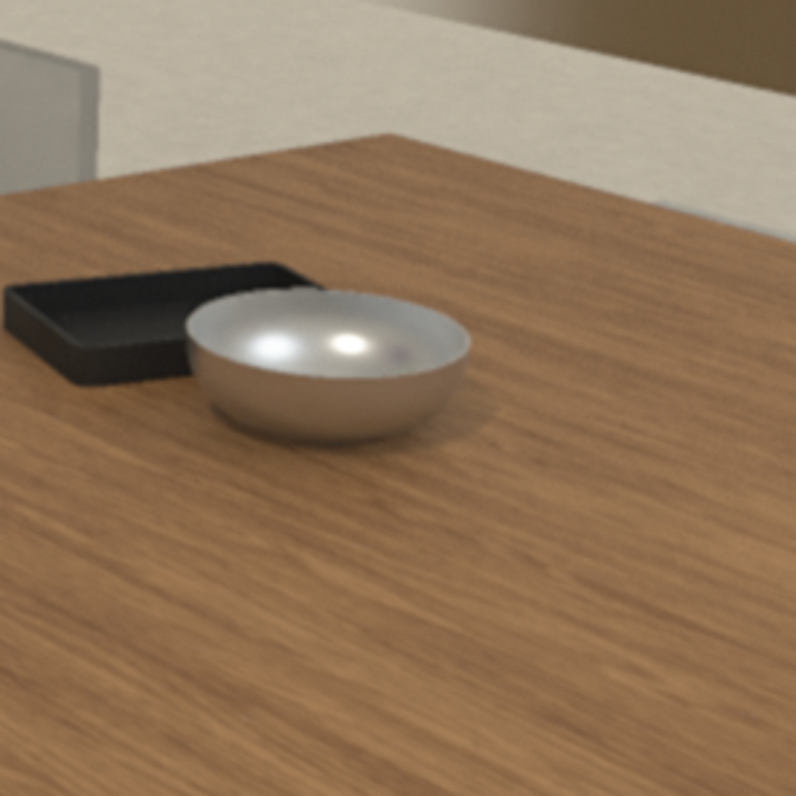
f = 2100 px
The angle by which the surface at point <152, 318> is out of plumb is 89°.
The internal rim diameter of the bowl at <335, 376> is 129 mm.
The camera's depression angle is 19°.
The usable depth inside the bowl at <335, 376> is 39 mm.
